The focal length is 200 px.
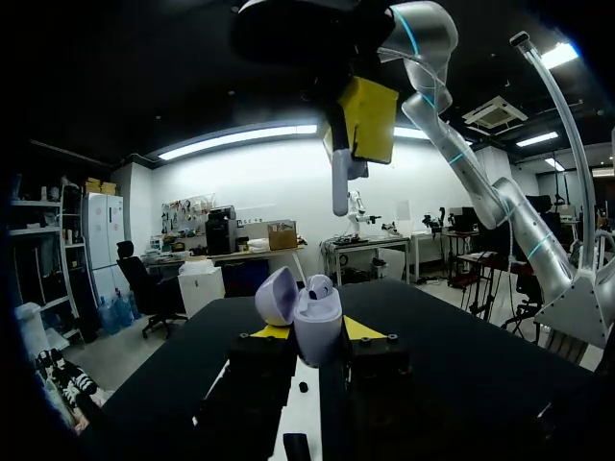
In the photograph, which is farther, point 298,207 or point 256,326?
point 298,207

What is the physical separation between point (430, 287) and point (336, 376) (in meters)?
2.833

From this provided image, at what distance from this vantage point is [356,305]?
52.6cm

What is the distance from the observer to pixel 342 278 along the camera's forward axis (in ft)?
9.324

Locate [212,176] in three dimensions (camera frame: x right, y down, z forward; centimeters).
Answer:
(-182.8, -110.4, 293.2)

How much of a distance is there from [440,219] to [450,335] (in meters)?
3.014

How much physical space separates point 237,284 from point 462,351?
9.070 ft

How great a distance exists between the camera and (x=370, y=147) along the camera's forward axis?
0.079 metres

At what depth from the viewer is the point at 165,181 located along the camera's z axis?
2.829 metres

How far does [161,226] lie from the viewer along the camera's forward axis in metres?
2.837

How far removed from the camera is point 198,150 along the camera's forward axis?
2.601m

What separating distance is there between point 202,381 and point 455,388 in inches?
14.62

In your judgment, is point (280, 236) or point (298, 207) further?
point (298, 207)

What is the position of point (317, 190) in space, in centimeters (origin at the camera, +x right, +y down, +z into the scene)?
(-6.5, -79.8, 309.4)

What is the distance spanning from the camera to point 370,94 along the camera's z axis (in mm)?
70

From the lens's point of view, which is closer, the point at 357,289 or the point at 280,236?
the point at 357,289

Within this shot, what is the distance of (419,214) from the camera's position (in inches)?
128.41

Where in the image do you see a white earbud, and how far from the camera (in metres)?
(338, 188), 0.091 metres
